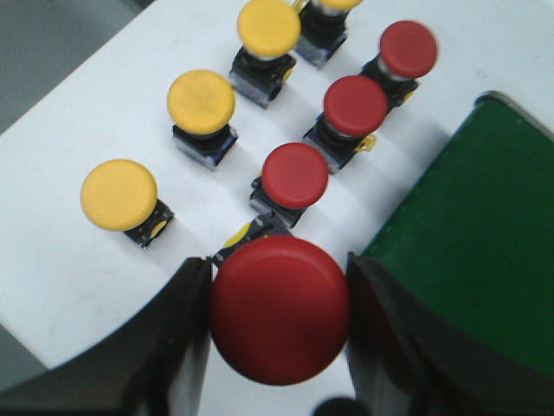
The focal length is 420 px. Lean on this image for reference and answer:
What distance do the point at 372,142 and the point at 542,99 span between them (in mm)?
176

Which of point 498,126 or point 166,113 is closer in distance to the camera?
point 498,126

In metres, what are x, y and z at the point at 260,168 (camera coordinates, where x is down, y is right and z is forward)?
(-0.015, -0.013, 0.312)

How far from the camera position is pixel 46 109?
0.303 m

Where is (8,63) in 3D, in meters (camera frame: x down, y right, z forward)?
(-0.315, -0.678, 1.076)

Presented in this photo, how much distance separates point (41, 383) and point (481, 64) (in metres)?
0.381

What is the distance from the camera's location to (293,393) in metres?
0.279

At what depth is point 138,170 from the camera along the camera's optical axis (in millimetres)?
226

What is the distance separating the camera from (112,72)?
315mm

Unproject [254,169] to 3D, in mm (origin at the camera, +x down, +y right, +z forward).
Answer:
(-14, -17, 311)

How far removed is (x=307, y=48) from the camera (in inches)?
12.66

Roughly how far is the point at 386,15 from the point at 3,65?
3.521ft

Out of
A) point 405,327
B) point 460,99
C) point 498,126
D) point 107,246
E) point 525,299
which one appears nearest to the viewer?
point 405,327

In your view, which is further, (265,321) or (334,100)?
(334,100)

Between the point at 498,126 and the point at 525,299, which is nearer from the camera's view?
the point at 525,299

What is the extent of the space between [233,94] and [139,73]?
11.1cm

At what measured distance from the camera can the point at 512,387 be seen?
62mm

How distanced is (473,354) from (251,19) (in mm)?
227

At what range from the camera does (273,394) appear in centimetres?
27.7

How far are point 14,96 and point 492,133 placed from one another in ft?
3.719

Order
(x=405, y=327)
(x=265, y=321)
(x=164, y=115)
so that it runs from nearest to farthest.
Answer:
1. (x=405, y=327)
2. (x=265, y=321)
3. (x=164, y=115)

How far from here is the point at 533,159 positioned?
26.1cm

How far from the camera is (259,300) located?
0.108 metres
